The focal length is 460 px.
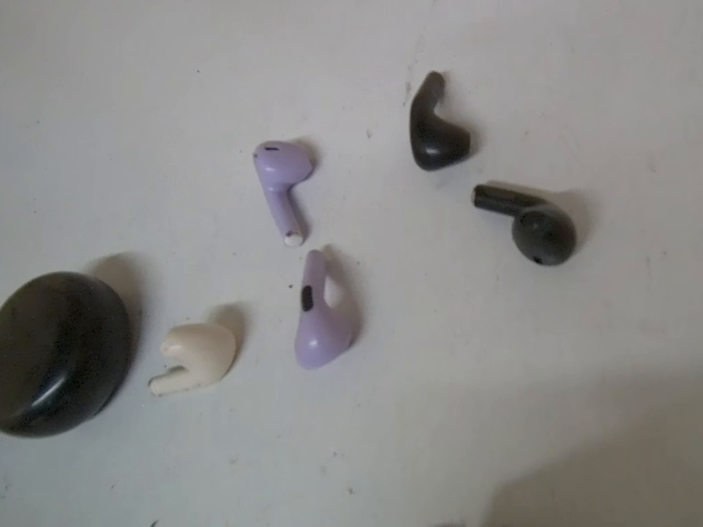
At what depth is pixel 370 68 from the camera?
0.163m

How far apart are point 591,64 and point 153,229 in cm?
15.8

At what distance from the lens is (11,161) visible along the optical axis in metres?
0.267

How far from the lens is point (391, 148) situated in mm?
146

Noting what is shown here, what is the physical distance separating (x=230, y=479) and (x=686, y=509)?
11.6 cm

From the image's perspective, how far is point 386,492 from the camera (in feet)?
0.361

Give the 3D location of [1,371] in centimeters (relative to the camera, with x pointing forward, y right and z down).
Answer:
(17.5, -10.1, 3.2)

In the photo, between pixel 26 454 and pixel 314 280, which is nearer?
pixel 314 280

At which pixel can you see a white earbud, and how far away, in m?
(196,352), 0.143 m

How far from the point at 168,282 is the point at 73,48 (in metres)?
0.157

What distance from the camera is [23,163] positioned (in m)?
0.261

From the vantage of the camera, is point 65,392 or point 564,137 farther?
point 65,392

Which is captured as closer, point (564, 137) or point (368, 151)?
point (564, 137)

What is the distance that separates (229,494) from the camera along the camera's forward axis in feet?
0.445

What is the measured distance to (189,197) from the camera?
190mm

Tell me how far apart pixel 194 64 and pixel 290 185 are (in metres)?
0.089

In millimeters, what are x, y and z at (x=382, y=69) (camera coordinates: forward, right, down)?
(160, 12, -60)

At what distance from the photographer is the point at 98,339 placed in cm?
16.6
